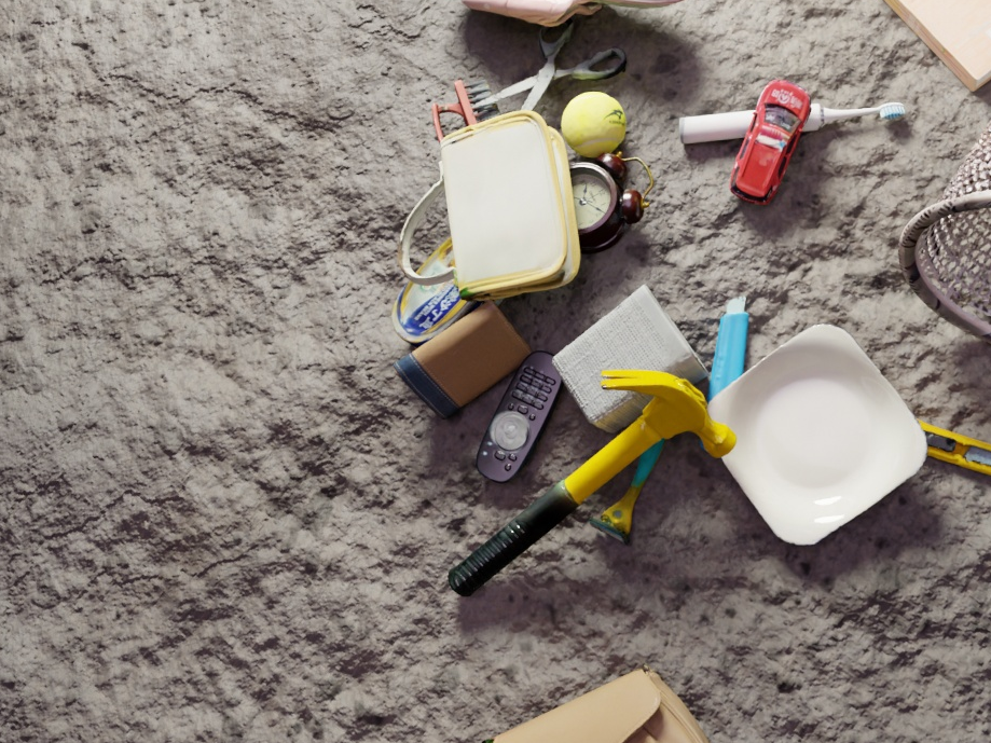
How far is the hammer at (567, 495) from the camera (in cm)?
89.8
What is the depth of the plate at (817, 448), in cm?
90.1
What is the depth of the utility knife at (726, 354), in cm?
94.5
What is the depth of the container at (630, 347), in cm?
92.9
